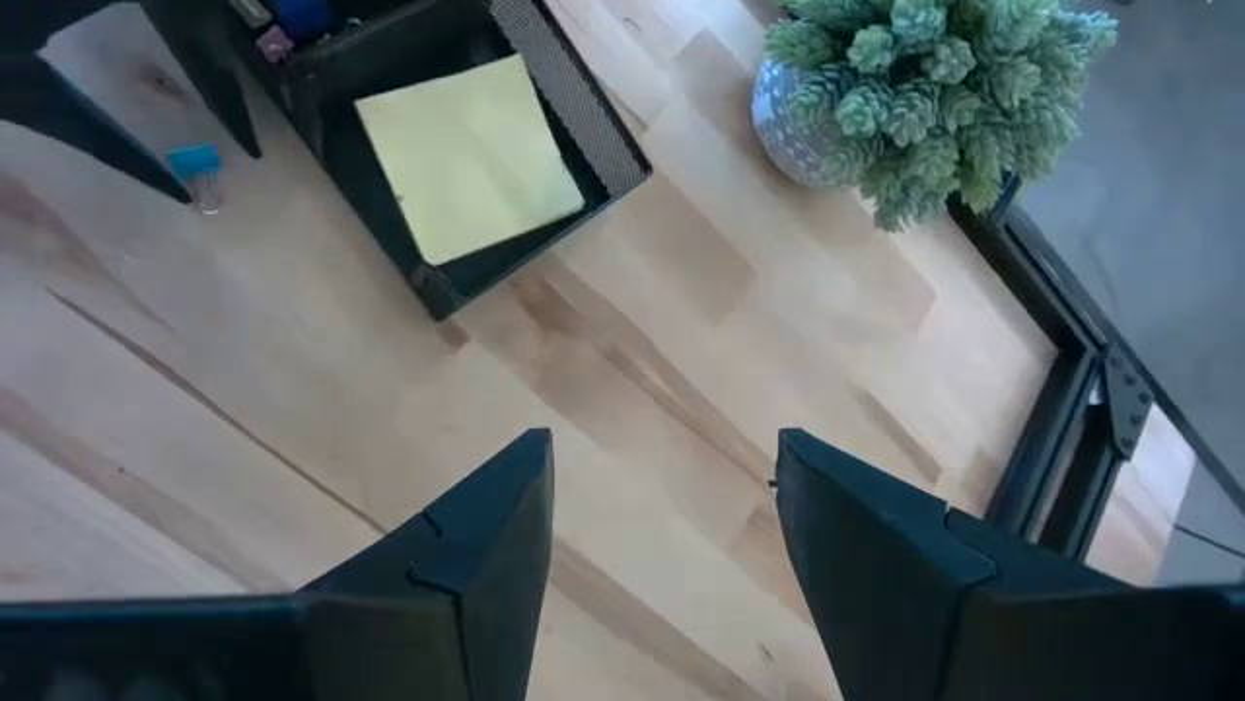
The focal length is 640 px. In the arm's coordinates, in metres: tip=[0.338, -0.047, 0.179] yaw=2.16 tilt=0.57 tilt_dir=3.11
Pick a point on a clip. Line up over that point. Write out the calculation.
Clip: at (195, 166)
Where the gripper would land: (492, 427)
Error right in the picture ≈ -0.122 m
Error up in the picture ≈ 0.102 m
Picture right, in the arm's axes = (cos(yaw), sin(yaw)) = (cos(2.16), sin(2.16)) = (-0.556, 0.831)
Picture up, in the arm's axes = (-sin(yaw), cos(yaw)) = (-0.831, -0.556)
Move = error right × picture right + error up × picture up = -0.122 × (-0.556, 0.831) + 0.102 × (-0.831, -0.556) = (-0.017, -0.158) m
Goal = tip + move = (0.338, -0.047) + (-0.017, -0.158) = (0.321, -0.205) m
Length of the move = √((-0.017)² + (-0.158)²) = 0.159 m
Lined up to begin with (within 0.02 m)? 0.159 ≥ 0.02, so no
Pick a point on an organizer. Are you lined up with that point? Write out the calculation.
Organizer: at (582, 117)
Where the gripper would land: (492, 427)
Error right in the picture ≈ 0.037 m
Error up in the picture ≈ 0.147 m
Picture right, in the arm's axes = (cos(yaw), sin(yaw)) = (cos(2.16), sin(2.16)) = (-0.556, 0.831)
Picture up, in the arm's axes = (-sin(yaw), cos(yaw)) = (-0.831, -0.556)
Move = error right × picture right + error up × picture up = 0.037 × (-0.556, 0.831) + 0.147 × (-0.831, -0.556) = (-0.143, -0.051) m
Goal = tip + move = (0.338, -0.047) + (-0.143, -0.051) = (0.195, -0.098) m
Length of the move = √((-0.143)² + (-0.051)²) = 0.152 m
Lined up (within 0.02 m)? 0.152 ≥ 0.02, so no
